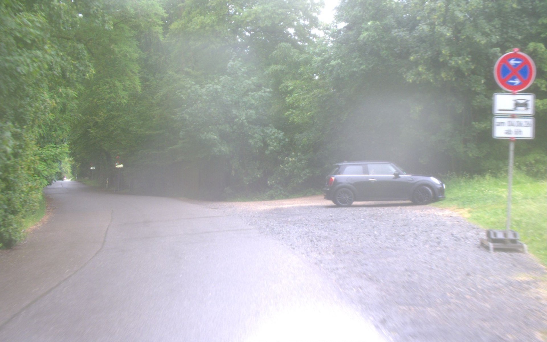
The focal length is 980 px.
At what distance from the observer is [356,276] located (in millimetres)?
12767

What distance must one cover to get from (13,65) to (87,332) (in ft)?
30.2

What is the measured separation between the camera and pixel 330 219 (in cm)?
2502

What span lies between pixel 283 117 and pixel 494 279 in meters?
32.6

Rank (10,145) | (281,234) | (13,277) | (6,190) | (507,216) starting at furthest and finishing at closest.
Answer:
(507,216) → (281,234) → (6,190) → (10,145) → (13,277)

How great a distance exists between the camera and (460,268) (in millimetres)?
12990

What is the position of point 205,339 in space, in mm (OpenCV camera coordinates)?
(-563, 1446, 8268)

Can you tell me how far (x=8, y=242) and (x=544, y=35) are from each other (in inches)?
907

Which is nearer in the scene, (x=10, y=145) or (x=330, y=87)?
(x=10, y=145)

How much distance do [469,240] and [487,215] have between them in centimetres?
679

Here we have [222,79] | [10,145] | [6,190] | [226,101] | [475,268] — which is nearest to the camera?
[475,268]

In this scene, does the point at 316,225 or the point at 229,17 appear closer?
the point at 316,225

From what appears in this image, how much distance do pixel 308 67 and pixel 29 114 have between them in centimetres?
2506

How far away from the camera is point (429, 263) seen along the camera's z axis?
543 inches

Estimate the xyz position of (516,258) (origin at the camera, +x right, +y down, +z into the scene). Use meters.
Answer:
(3.59, 1.32, 14.30)

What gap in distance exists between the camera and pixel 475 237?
17319 mm

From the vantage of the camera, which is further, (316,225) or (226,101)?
(226,101)

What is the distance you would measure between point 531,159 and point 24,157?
21.9 meters

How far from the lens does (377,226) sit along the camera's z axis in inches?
823

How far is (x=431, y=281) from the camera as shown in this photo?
1193 centimetres

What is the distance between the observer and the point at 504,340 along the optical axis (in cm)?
822

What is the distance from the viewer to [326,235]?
19.9 metres

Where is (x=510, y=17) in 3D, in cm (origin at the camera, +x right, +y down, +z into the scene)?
(874, -547, 3574)
